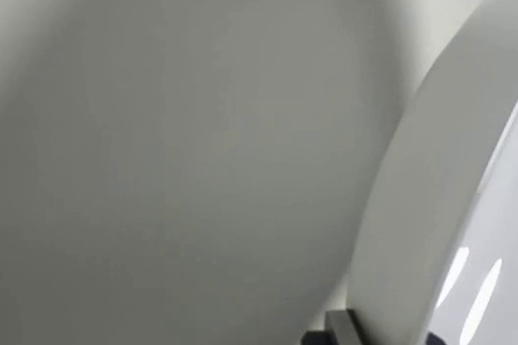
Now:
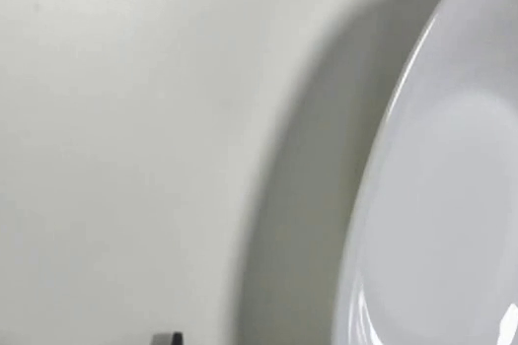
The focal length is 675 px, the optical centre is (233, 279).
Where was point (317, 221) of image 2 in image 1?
[372, 117]
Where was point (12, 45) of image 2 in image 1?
out of view
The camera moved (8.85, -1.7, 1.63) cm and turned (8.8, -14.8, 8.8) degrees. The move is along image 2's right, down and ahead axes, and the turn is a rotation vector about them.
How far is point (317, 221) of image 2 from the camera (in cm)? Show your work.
Same point in image 1: (372, 117)
Lens distortion: small
Corrected for the turn = (372, 117) rotated by (-8.8, 14.8, -8.8) degrees = (540, 180)
Shift in x = 540 - 317 = 223 px
Pixels from centre = 540 - 233 = 307 px
Depth = (focal length * move right - pixels from centre * move ahead) / shift = (675 * 8.85 - 307 * 1.63) / 223 = (5973.75 - 500.41) / 223 = 5473.34 / 223 = 24.5 cm
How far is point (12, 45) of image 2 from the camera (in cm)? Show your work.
Same point in image 1: out of view, so can't triangulate
Estimated depth ~ 17.0 cm
